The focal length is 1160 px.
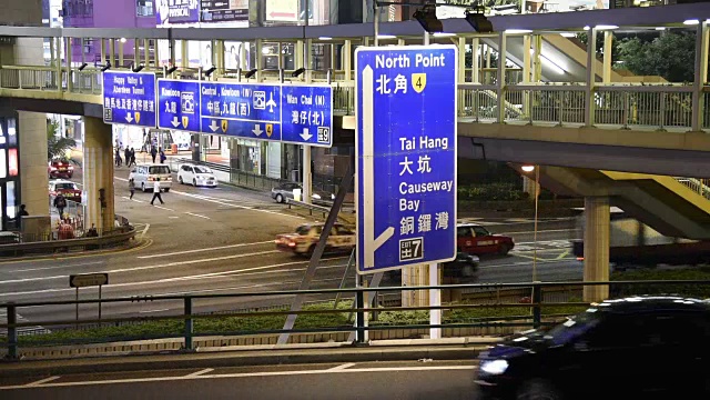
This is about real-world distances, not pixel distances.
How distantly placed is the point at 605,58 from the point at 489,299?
7989 mm

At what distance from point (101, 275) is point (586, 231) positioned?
36.7 ft

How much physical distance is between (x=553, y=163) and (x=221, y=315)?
910 cm

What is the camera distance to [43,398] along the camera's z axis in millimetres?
13398

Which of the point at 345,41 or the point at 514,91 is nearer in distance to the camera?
the point at 514,91

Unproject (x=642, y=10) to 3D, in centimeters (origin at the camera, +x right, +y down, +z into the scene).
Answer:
(478, -314, 1922)

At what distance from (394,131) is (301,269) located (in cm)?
1967

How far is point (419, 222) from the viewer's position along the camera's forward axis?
50.8 ft

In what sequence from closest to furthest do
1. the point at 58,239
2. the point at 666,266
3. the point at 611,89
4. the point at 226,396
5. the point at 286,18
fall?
the point at 226,396 → the point at 611,89 → the point at 666,266 → the point at 58,239 → the point at 286,18

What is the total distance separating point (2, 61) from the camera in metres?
43.3

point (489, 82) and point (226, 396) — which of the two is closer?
point (226, 396)

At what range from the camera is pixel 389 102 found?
14.9 m

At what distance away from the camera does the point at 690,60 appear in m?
37.0

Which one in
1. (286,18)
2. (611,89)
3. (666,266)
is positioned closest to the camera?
(611,89)

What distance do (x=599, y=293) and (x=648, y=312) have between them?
1382 centimetres

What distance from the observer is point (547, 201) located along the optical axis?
1934 inches

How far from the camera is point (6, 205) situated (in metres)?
43.2

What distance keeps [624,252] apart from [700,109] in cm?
1657

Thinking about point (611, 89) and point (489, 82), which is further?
point (489, 82)

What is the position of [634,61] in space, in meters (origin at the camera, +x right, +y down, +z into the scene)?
(9.10, -4.51, 37.78)

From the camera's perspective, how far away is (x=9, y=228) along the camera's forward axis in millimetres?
43281

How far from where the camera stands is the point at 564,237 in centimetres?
4084

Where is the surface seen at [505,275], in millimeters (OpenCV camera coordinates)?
(4214, 2099, 32469)
